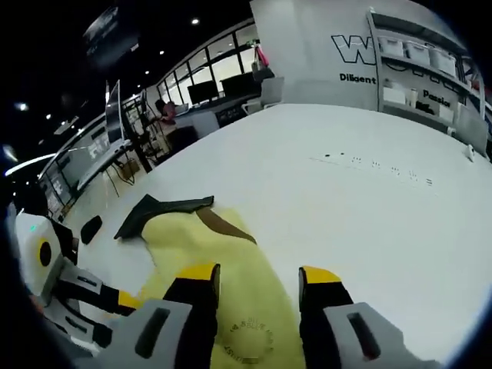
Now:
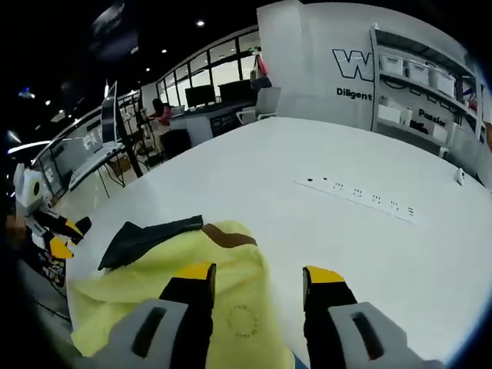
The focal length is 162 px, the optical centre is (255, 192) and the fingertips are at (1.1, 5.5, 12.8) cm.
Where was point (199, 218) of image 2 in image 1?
[211, 199]
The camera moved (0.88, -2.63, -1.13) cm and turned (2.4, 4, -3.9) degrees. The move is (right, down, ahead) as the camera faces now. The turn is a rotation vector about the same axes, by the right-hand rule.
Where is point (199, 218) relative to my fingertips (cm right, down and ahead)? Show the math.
In image 1: (211, 199)
Lens distortion: too large to triangulate
Estimated depth ≈ 25.5 cm
Right of the camera ≈ -9.3 cm
Down from the camera ≈ 4.4 cm
From the fingertips = (right, down, depth) - fingertips = (-9.3, 4.4, 25.5) - (1.1, 5.5, 12.8) = (-10.4, -1.1, 12.7) cm
Would the fingertips close on that exact spot? no
